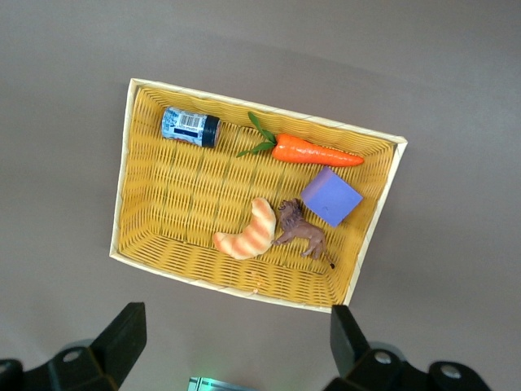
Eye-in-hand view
How far forward, along the gripper's axis, is the yellow basket at pixel (147, 212) from the tips of the jaws? Reply in plain English. To be level with the yellow basket at pixel (147, 212), the gripper must still advance 0.373m.
Looking at the image, is the yellow basket at pixel (147, 212) situated on the gripper's left or right? Reply in plain English. From the hand's current position, the yellow basket at pixel (147, 212) is to the left.
